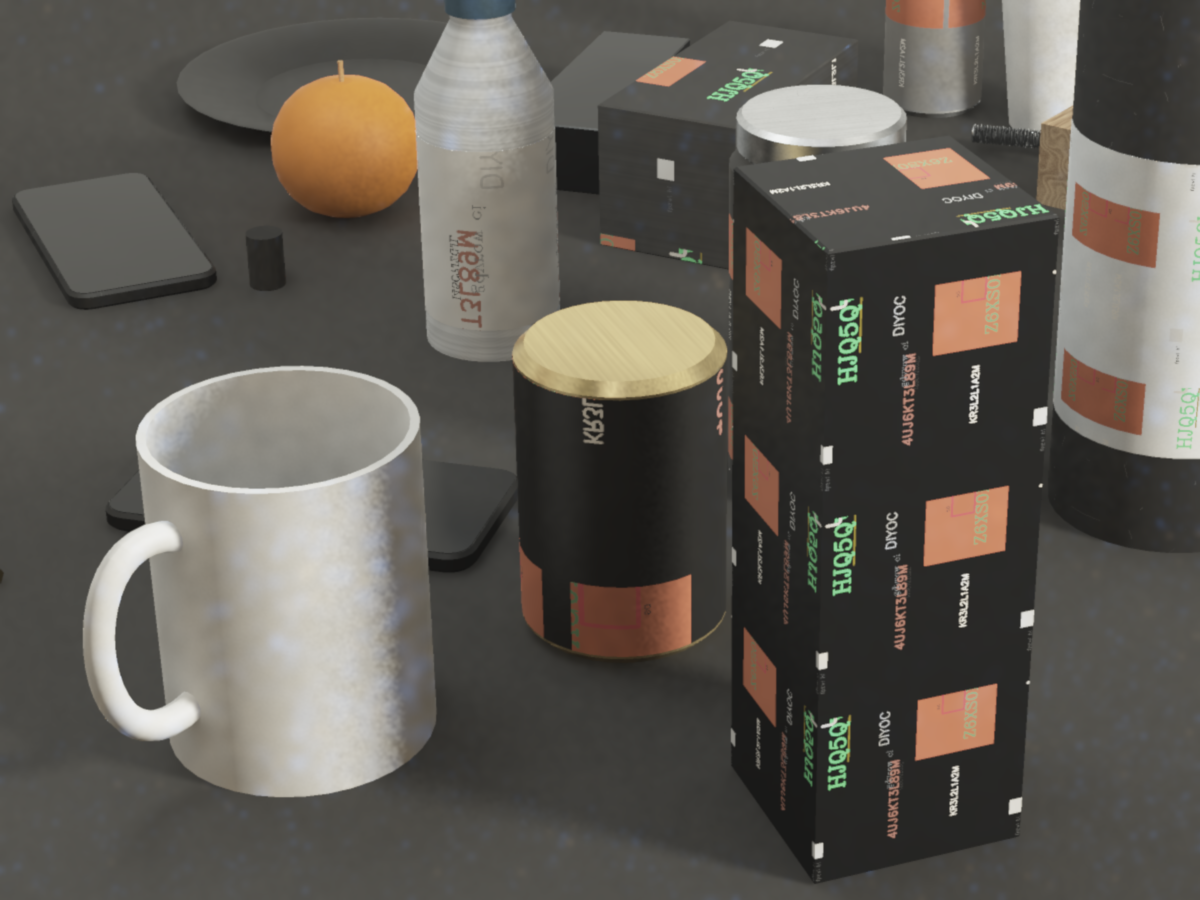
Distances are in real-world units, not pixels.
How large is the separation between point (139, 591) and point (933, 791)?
1.069ft

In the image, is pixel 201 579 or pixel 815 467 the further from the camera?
pixel 201 579

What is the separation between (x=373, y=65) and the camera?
1.49m

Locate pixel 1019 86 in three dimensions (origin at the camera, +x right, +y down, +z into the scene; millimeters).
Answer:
(220, -190, 1373)

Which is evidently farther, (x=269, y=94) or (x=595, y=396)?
(x=269, y=94)

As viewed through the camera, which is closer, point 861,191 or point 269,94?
point 861,191

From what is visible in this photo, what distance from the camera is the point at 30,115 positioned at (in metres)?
1.44

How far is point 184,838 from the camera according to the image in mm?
835

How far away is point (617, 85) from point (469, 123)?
276 millimetres

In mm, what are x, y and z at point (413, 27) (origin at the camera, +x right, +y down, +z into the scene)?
(-108, -245, 1521)

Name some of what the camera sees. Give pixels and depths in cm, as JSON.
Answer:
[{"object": "bottle", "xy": [486, 184], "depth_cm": 110.9}, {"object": "mug", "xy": [278, 582], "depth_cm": 81.8}]

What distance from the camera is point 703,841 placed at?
82.8 centimetres

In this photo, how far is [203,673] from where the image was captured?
84.2 cm

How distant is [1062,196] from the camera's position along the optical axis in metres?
1.29

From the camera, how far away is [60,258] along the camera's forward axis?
1.24 meters

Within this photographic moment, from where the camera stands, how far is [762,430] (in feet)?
2.57

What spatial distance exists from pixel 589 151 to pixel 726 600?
1.365 feet

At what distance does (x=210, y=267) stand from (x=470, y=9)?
0.21 metres
